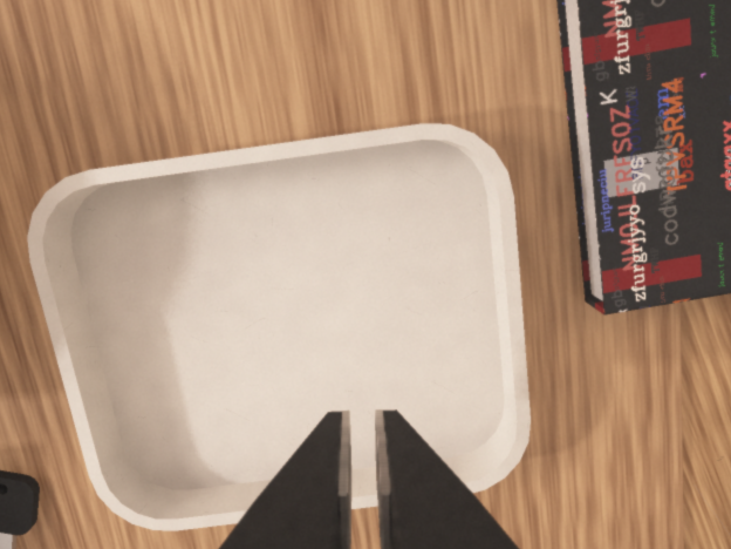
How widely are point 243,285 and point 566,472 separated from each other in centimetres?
12.7

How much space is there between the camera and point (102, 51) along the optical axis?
0.536ft

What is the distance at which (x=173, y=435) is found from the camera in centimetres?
18.7

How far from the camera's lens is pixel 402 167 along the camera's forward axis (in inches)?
6.62

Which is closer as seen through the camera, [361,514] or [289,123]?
[289,123]

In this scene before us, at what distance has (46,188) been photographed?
0.172 metres

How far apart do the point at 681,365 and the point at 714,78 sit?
90 mm

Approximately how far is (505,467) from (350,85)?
0.125 metres

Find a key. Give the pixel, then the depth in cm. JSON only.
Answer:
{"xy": [12, 509], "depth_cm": 19.3}

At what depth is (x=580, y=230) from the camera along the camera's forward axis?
0.573 feet

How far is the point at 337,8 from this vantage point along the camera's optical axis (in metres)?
0.161

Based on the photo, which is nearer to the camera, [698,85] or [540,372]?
[698,85]

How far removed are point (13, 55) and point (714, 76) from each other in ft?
0.643

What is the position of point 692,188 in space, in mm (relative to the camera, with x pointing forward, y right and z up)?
(157, 91, 24)

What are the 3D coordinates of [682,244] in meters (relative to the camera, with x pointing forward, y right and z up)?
(0.161, 0.090, 0.009)

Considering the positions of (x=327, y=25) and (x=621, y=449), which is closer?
(x=327, y=25)

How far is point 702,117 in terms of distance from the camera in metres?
0.153

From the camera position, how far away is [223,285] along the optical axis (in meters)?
0.176

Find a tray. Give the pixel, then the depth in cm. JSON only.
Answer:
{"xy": [284, 313], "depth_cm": 17.8}
